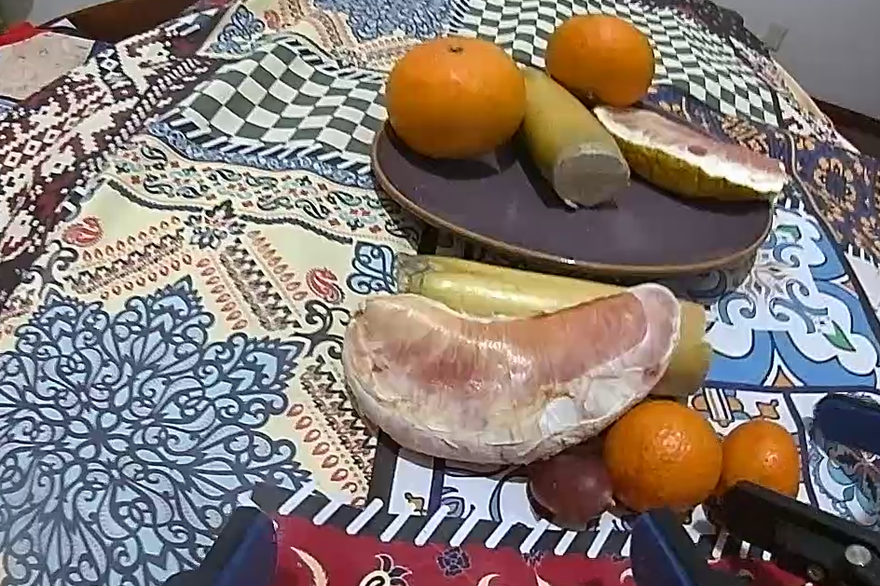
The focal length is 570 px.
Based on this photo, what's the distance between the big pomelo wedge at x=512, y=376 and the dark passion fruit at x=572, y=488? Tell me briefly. About 3.7 cm, straight-line.
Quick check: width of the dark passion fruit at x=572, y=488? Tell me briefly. That'd be about 2.3 cm.
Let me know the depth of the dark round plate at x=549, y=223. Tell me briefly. Close to 23.9 cm.
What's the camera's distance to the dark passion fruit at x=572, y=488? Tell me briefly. Roughly 16.0 cm.
